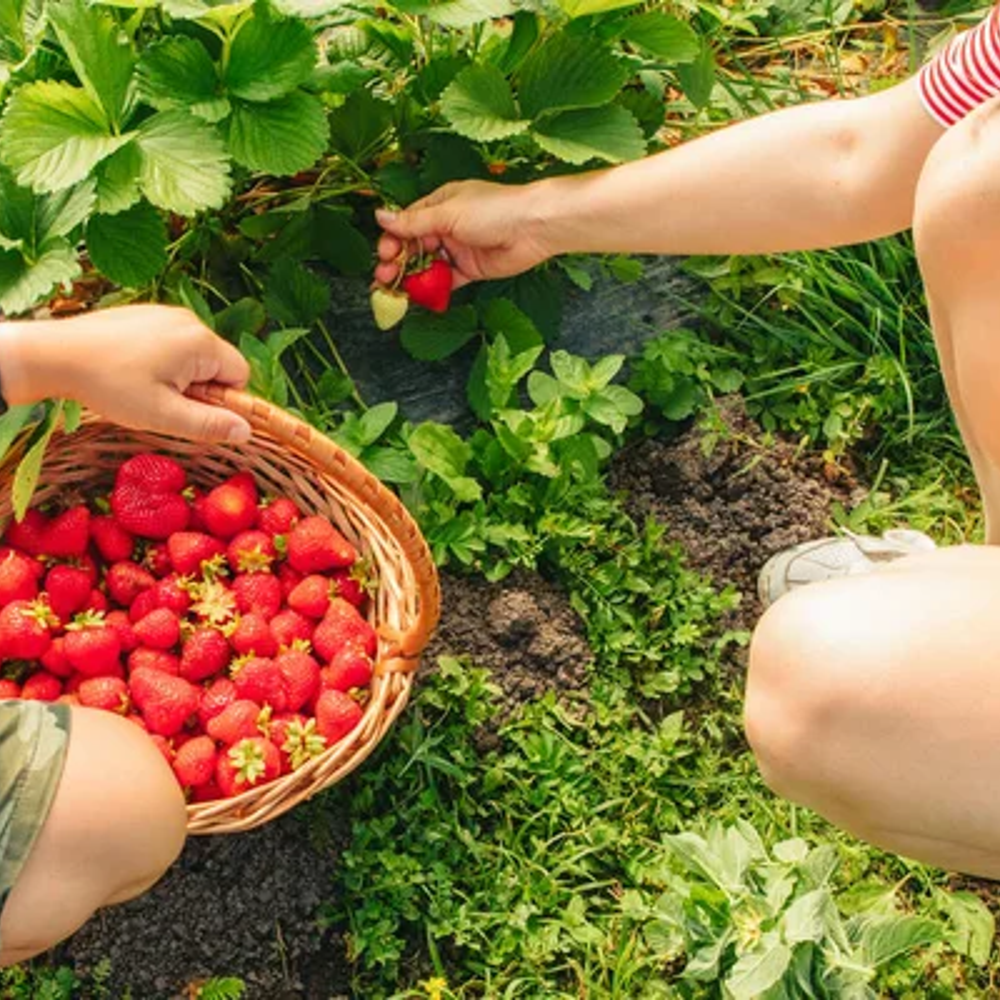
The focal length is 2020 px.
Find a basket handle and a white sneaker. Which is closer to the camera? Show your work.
Basket handle: pixel (271, 428), depth ≈ 104.1 cm
White sneaker: pixel (836, 558), depth ≈ 127.6 cm
Depths: 104.1 < 127.6
Closer to the camera: basket handle
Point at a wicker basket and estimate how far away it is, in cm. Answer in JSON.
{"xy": [206, 463], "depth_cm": 125.0}
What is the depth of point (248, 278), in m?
1.364
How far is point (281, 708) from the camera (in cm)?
117.0
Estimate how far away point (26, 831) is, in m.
1.018
